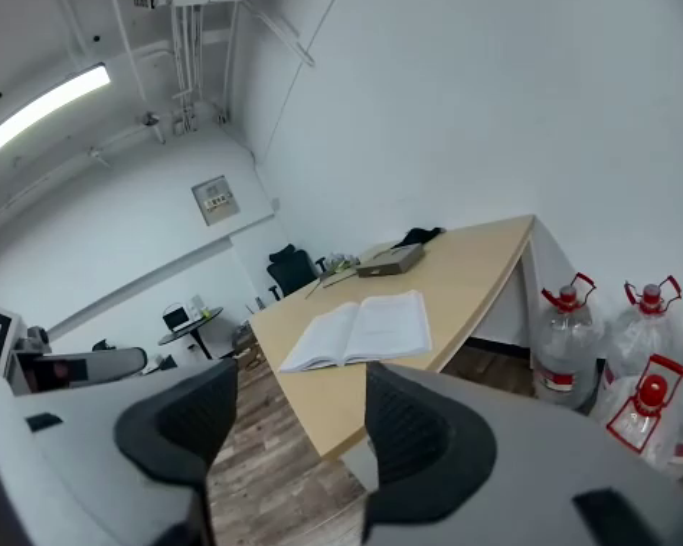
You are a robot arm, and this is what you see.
- depth of the point at 363,346: 45.6 cm
- the point at 401,425 distance to camera: 7.0 cm
- straight-line distance the point at 366,252 to the book seen at 360,329: 96.3 cm
- the point at 159,180 to the point at 139,337 dist: 198.6 cm
